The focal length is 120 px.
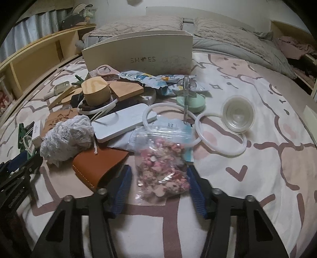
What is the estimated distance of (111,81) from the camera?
0.208 m

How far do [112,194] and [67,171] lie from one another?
9.2 cm

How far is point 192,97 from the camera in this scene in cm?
19.2

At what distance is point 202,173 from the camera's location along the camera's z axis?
4.55 inches

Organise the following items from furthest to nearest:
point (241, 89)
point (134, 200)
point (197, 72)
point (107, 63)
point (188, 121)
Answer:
point (197, 72) → point (107, 63) → point (241, 89) → point (188, 121) → point (134, 200)

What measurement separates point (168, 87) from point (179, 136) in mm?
124

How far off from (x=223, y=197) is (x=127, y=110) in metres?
0.149

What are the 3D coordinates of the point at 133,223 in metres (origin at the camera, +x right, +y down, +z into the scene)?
(-0.023, 0.074, 0.084)

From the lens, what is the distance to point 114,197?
0.219 ft

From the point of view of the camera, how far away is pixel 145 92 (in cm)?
20.1

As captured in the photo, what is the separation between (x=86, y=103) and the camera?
0.565 ft

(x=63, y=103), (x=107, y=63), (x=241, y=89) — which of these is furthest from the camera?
(x=107, y=63)

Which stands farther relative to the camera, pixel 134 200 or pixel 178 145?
pixel 178 145

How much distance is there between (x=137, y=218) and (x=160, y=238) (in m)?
0.027

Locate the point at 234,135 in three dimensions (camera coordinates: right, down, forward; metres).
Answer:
(0.107, -0.002, 0.152)

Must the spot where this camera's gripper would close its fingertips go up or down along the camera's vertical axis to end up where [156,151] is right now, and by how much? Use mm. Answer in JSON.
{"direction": "up", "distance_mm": 21}

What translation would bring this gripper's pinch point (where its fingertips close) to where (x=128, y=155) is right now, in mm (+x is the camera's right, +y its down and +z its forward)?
(-36, -15, 4)

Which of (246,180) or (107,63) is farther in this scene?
(107,63)

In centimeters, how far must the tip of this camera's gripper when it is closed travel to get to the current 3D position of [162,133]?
4.2

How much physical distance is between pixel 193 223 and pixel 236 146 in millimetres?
109

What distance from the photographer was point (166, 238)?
0.074 metres

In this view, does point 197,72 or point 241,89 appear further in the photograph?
point 197,72

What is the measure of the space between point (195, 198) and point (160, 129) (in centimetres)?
8.9

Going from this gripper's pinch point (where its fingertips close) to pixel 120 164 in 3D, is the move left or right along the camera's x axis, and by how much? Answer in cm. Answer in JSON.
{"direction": "left", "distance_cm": 4.3}

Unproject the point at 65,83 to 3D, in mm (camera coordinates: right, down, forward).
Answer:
(-333, -186, 308)

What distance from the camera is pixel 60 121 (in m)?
0.153

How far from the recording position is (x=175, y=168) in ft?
0.365
